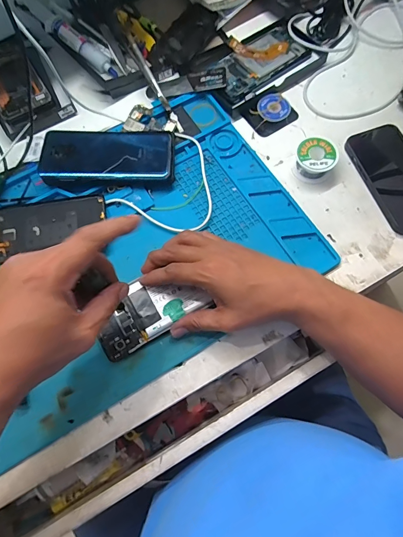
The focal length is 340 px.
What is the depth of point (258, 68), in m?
0.50
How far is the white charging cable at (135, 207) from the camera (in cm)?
43.9
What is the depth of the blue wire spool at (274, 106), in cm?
48.3
